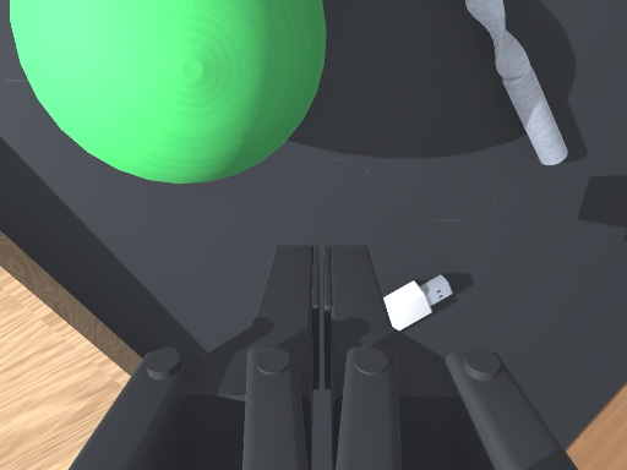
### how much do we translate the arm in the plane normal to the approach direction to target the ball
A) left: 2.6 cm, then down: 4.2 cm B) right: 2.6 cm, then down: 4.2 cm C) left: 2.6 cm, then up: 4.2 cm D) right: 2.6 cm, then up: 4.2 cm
C

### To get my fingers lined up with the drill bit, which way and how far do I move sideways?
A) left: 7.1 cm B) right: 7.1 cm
B

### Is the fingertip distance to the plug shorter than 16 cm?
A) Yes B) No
A

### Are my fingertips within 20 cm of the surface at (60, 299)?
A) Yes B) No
A

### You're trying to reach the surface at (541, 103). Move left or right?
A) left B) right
B

